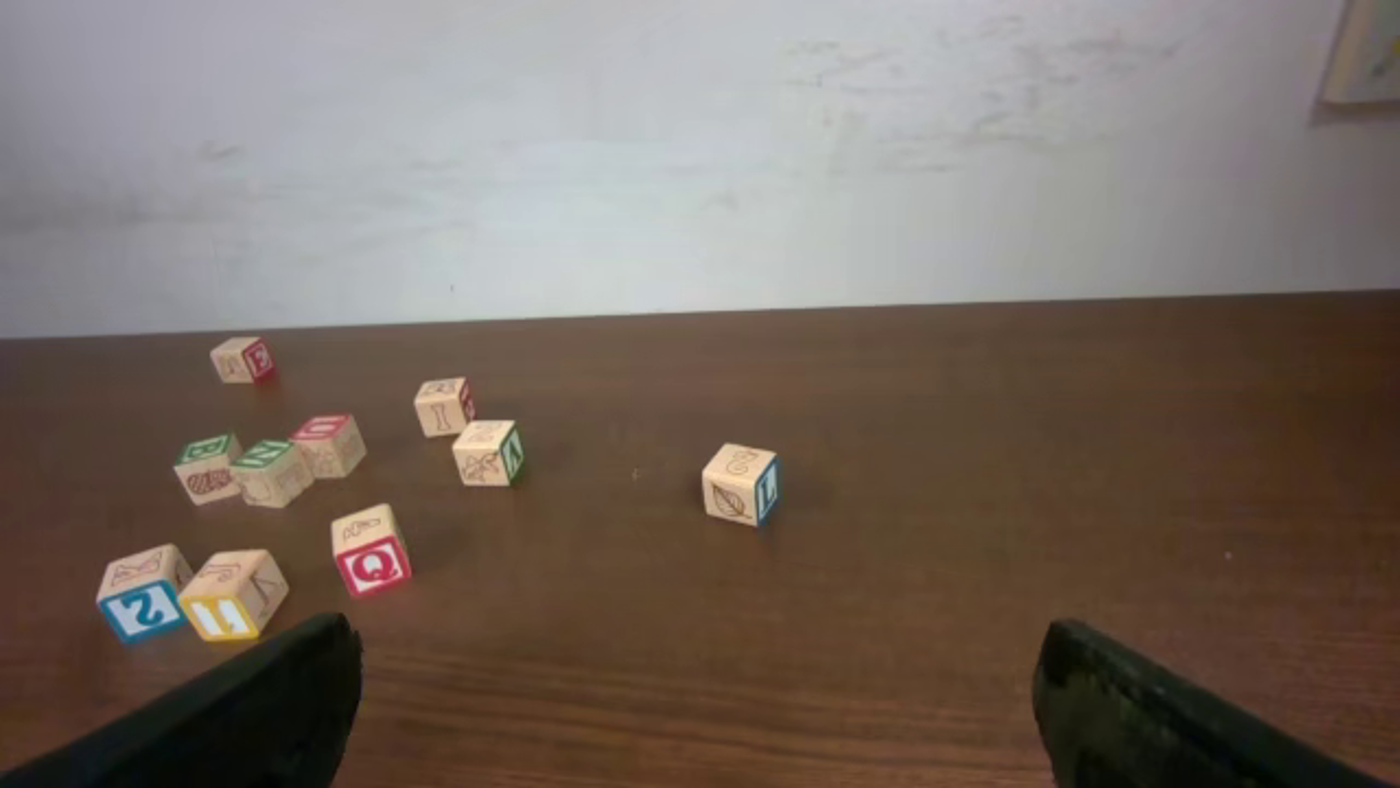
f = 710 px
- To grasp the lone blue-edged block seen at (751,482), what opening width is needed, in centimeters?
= 3.9
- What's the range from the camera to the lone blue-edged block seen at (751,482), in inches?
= 14.3
